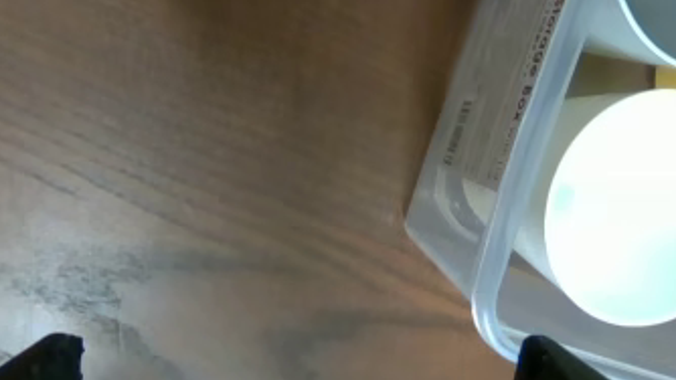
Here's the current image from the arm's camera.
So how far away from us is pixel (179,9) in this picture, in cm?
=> Looks like 25.2 centimeters.
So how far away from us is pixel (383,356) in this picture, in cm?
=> Looks like 30.3 centimeters.
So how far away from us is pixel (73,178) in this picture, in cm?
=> Looks like 25.4 centimeters.
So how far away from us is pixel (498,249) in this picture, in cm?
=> Looks like 19.6 centimeters.
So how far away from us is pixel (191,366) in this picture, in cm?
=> Looks like 28.1 centimeters.
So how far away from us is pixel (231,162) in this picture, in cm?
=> Looks like 26.9 centimeters.
